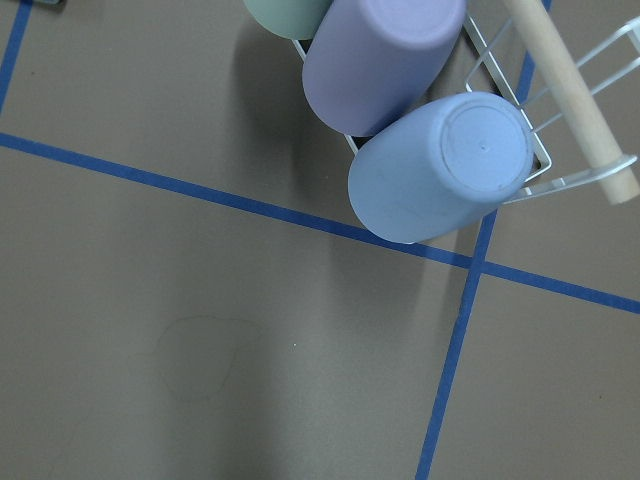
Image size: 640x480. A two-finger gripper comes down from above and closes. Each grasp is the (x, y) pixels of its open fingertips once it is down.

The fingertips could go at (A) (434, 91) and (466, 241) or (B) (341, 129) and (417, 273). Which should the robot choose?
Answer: A

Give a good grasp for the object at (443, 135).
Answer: [[404, 92], [467, 246]]

